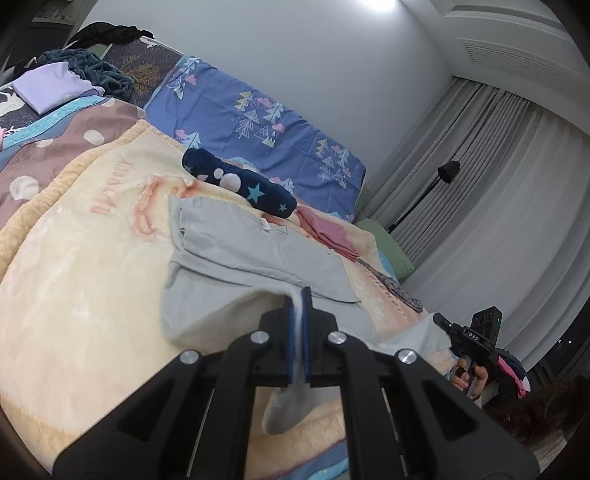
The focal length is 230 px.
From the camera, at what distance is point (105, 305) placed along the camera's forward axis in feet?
0.57

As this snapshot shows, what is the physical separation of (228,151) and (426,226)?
135.0 cm

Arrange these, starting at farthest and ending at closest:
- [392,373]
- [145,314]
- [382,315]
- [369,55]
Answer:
[369,55]
[382,315]
[145,314]
[392,373]

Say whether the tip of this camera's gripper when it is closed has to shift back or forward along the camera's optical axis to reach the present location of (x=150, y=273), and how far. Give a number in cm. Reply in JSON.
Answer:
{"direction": "forward", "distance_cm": 11.6}

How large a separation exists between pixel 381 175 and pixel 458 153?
738mm

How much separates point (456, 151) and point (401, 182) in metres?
0.56

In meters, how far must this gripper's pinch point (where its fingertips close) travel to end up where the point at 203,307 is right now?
0.18

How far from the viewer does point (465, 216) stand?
3.903 ft

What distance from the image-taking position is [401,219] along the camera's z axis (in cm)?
158.2

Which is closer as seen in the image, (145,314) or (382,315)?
(145,314)

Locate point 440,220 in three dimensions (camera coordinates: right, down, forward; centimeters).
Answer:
(98.9, -9.9, 130.8)

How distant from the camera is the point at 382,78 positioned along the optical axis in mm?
1352

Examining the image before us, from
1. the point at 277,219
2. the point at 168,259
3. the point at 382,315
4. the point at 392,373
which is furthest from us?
the point at 277,219

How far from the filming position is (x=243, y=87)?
41.66 inches

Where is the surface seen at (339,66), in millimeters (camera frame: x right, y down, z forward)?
(314, -1171, 1229)

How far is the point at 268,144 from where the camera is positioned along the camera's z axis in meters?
1.22

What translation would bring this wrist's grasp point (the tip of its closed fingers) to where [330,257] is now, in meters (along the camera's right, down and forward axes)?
(0.103, 0.028, 0.501)

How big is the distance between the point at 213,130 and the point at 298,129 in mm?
525

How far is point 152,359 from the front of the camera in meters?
0.17

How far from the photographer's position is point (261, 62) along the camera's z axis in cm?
107.9

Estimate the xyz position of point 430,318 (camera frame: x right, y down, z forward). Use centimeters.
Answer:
(25.7, 15.6, 35.0)

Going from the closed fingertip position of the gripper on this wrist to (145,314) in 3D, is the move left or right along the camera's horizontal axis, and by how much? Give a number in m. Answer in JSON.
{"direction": "left", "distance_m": 0.169}

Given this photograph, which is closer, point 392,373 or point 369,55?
point 392,373

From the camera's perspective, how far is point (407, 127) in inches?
67.23

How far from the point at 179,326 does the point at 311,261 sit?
38.1 centimetres

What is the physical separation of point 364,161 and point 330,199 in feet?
1.99

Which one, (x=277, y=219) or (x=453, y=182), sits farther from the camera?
(x=453, y=182)
